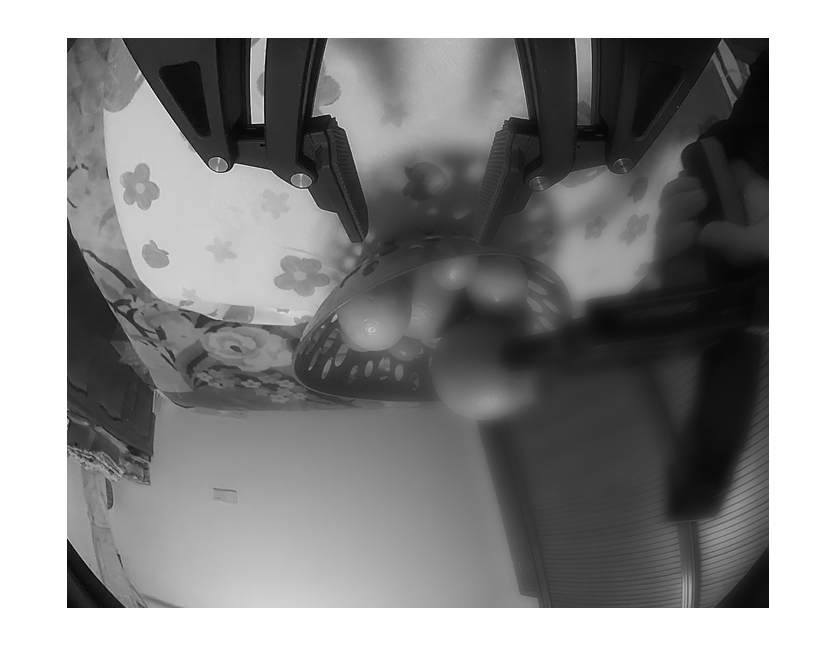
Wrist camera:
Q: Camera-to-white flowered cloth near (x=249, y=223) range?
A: It's about 0.200 metres away.
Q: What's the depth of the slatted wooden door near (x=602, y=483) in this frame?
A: Around 0.712 metres.
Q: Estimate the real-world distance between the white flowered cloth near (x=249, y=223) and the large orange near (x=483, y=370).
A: Approximately 0.214 metres.
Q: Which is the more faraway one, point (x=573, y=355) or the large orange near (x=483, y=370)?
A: The large orange near (x=483, y=370), by depth.
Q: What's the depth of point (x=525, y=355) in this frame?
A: Roughly 0.144 metres.
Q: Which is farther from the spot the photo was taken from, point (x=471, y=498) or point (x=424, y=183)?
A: Probably point (x=471, y=498).
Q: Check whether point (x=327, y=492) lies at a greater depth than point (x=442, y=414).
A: no
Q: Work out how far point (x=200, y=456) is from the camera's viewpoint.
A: Roughly 1.393 metres from the viewpoint.
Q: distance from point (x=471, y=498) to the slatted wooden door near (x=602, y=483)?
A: Somewhere around 1.434 metres.
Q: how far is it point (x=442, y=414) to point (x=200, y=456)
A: ~1.891 metres
